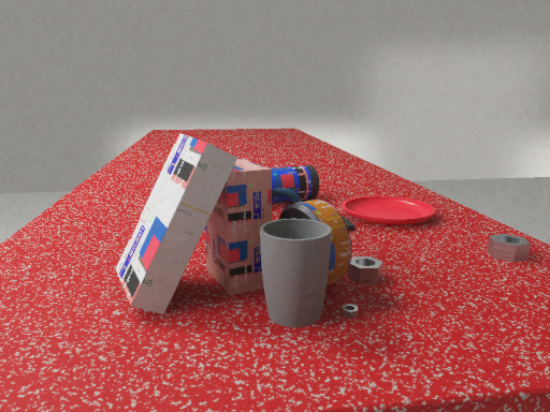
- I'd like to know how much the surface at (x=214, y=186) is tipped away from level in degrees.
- approximately 90°
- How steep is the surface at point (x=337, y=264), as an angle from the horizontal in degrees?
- approximately 80°
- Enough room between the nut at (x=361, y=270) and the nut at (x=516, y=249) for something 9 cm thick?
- yes
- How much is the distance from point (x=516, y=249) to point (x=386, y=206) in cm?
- approximately 25 cm
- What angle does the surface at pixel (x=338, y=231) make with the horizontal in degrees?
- approximately 58°
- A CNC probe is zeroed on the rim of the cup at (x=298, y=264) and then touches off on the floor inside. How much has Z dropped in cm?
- approximately 7 cm
